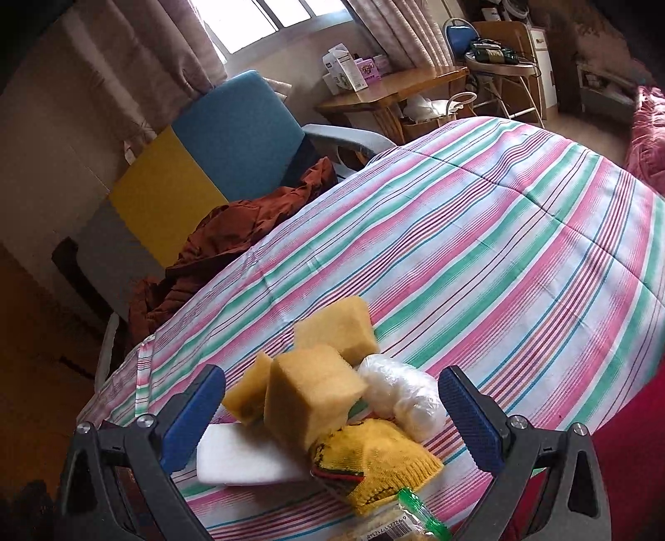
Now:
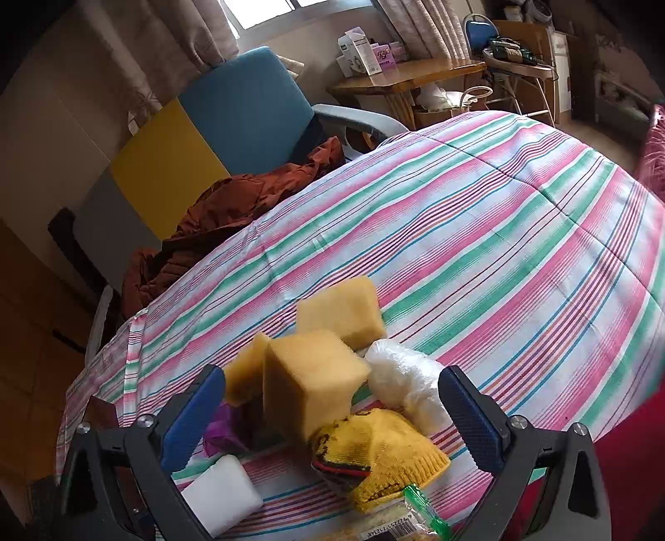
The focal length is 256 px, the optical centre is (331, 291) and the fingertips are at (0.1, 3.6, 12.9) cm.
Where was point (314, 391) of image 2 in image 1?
[318, 403]
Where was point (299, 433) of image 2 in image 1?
[301, 444]
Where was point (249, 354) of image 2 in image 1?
[254, 373]
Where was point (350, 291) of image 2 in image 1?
[342, 312]
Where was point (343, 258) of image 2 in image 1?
[336, 279]
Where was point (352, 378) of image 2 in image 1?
[351, 390]
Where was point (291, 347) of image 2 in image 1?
[296, 363]
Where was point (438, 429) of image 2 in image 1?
[429, 434]
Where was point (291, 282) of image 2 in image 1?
[289, 304]
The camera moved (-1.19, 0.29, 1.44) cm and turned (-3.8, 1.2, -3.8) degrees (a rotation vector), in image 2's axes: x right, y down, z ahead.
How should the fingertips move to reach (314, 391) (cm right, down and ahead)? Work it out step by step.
Same point in image 1: (318, 403)
Lens distortion: too large to triangulate
Depth ≈ 12.7 cm
Right of the camera ≈ -0.9 cm
Down from the camera ≈ 5.2 cm
Offset = (right, down, depth) - fingertips = (-0.9, 5.2, 12.7) - (0.1, 3.6, 12.9) = (-1.0, 1.6, -0.2) cm
Between the fingers? maybe
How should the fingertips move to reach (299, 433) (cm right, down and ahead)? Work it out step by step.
Same point in image 1: (301, 444)
Lens distortion: too large to triangulate
Depth ≈ 14.2 cm
Right of the camera ≈ -2.0 cm
Down from the camera ≈ 8.9 cm
Offset = (right, down, depth) - fingertips = (-2.0, 8.9, 14.2) - (0.1, 3.6, 12.9) = (-2.1, 5.3, 1.3) cm
Between the fingers? no
